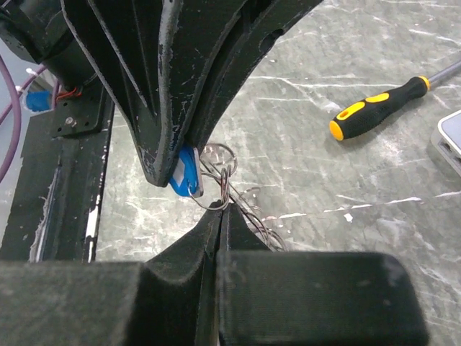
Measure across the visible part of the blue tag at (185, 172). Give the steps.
Physical size ~ 2.2 cm
Edges: (185, 145), (185, 196)
Size in the image = 196 - 145 = 51 px
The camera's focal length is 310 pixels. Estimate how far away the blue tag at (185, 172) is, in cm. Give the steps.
Distance from the camera = focal length * physical size / size in the image = 310 * 2.2 / 51 = 13.4 cm
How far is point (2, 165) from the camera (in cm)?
38.2
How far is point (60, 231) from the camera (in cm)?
34.3
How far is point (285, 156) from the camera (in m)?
0.318
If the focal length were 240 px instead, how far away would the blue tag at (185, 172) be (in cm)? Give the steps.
Distance from the camera = focal length * physical size / size in the image = 240 * 2.2 / 51 = 10.4 cm
